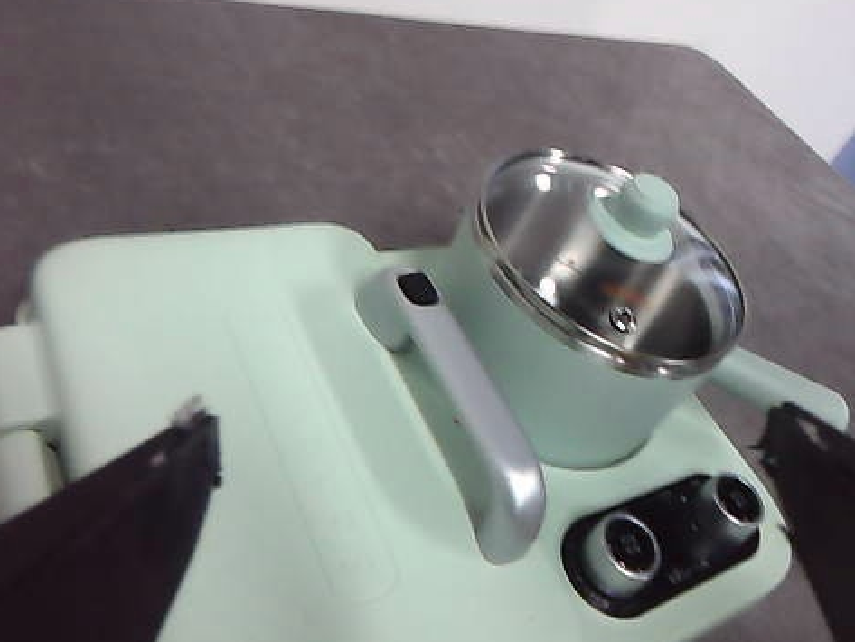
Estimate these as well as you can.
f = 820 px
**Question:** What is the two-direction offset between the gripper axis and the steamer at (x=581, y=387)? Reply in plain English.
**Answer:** Move the gripper 4.0 cm to the right and 13.2 cm down.

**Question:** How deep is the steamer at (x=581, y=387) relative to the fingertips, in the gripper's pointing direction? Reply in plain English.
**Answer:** About 23.3 cm, forward only.

